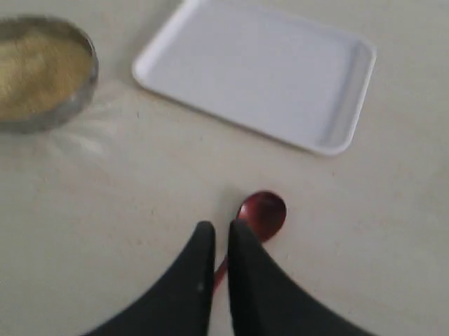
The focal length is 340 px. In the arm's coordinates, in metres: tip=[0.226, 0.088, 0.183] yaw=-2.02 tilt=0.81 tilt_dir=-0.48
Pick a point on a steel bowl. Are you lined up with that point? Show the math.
Steel bowl: pixel (12, 27)
Where the gripper would land if lowered vertically: (208, 290)
Offset right in the picture ≈ -0.214 m
Offset up in the picture ≈ 0.254 m
Picture right, in the arm's axes = (cos(yaw), sin(yaw)) = (cos(-2.02), sin(-2.02)) = (-0.434, -0.901)
Picture up, in the arm's axes = (-sin(yaw), cos(yaw)) = (0.901, -0.434)
Move = offset right × picture right + offset up × picture up = -0.214 × (-0.434, -0.901) + 0.254 × (0.901, -0.434) = (0.322, 0.083) m
New position = tip + move = (0.226, 0.088) + (0.322, 0.083) = (0.548, 0.171) m
Distance to move = √(0.322² + 0.083²) = 0.333 m
Lined up (within 0.02 m)? 0.333 ≥ 0.02, so no
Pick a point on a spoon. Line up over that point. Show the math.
Spoon: pixel (264, 209)
Where the gripper would land if lowered vertically: (208, 290)
Offset right in the picture ≈ 0.051 m
Offset up in the picture ≈ 0.071 m
Picture right, in the arm's axes = (cos(yaw), sin(yaw)) = (cos(-2.02), sin(-2.02)) = (-0.434, -0.901)
Picture up, in the arm's axes = (-sin(yaw), cos(yaw)) = (0.901, -0.434)
Move = offset right × picture right + offset up × picture up = 0.051 × (-0.434, -0.901) + 0.071 × (0.901, -0.434) = (0.042, -0.077) m
New position = tip + move = (0.226, 0.088) + (0.042, -0.077) = (0.268, 0.011) m
Distance to move = √(0.042² + (-0.077)²) = 0.088 m
Lined up already (within 0.02 m)? 0.088 ≥ 0.02, so no
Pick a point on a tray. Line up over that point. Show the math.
Tray: pixel (276, 73)
Where the gripper would land if lowered vertically: (208, 290)
Offset right in the picture ≈ 0.078 m
Offset up in the picture ≈ 0.254 m
Picture right, in the arm's axes = (cos(yaw), sin(yaw)) = (cos(-2.02), sin(-2.02)) = (-0.434, -0.901)
Picture up, in the arm's axes = (-sin(yaw), cos(yaw)) = (0.901, -0.434)
Move = offset right × picture right + offset up × picture up = 0.078 × (-0.434, -0.901) + 0.254 × (0.901, -0.434) = (0.195, -0.181) m
New position = tip + move = (0.226, 0.088) + (0.195, -0.181) = (0.421, -0.093) m
Distance to move = √(0.195² + (-0.181)²) = 0.266 m
Lined up already (within 0.02 m)? 0.266 ≥ 0.02, so no
